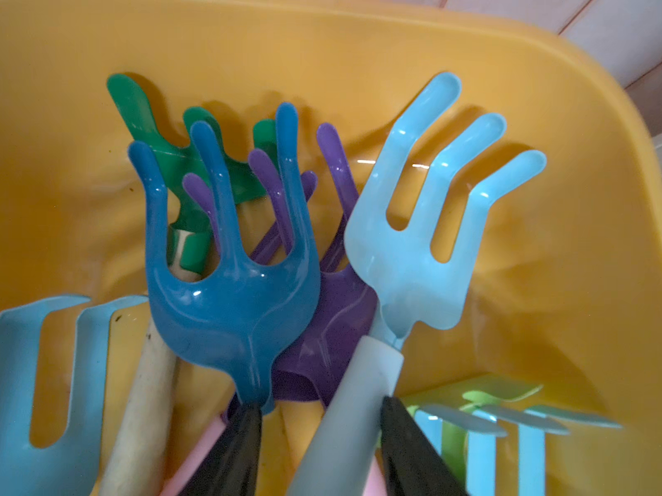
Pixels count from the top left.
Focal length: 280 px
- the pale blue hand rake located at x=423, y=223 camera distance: 12.6 cm
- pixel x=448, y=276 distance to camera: 12.5 cm
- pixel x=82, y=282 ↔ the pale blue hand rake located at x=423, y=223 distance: 16.2 cm
